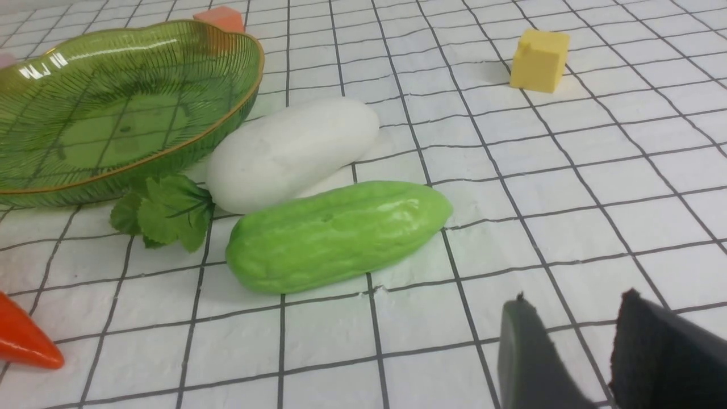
> Can you tell how far the spot at (402, 151) is from the camera? [inches] Format: JSON
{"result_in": 14.7}
> Can you tell how far the cucumber @ (341, 233) is from the camera? [inches] Format: JSON
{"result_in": 10.3}
> Can you tell how far the white radish @ (290, 150) is from the camera? [inches] Format: JSON
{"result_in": 12.5}
> Can you tell how far the green plate @ (113, 113) is from the camera? [inches] Format: JSON
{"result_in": 17.6}
> Can you tell how far the spot at (572, 117) is from the camera? [inches] Format: JSON
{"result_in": 15.1}
